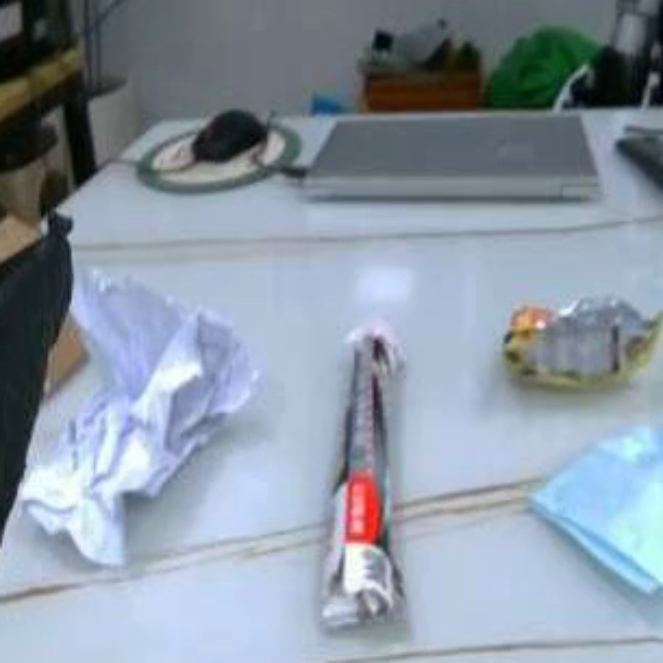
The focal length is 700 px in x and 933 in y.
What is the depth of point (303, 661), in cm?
33.9
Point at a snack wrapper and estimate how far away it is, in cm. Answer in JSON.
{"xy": [361, 592], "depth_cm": 34.4}
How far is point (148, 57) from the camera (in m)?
2.839
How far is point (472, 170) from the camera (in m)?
0.747
